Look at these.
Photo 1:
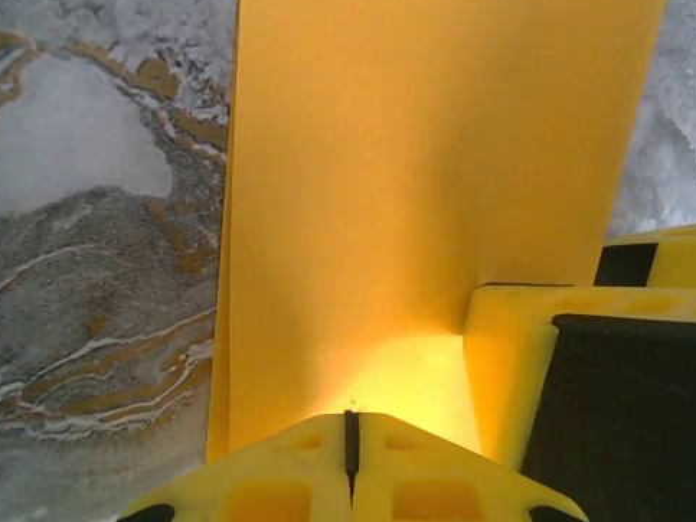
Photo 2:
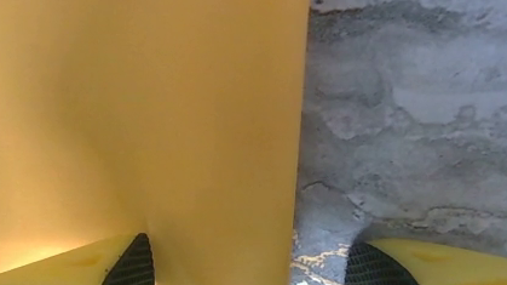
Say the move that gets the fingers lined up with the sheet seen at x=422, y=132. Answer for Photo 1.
right by 1.2 centimetres and up by 4.5 centimetres
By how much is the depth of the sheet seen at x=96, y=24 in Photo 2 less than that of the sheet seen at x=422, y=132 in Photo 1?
2.5 centimetres
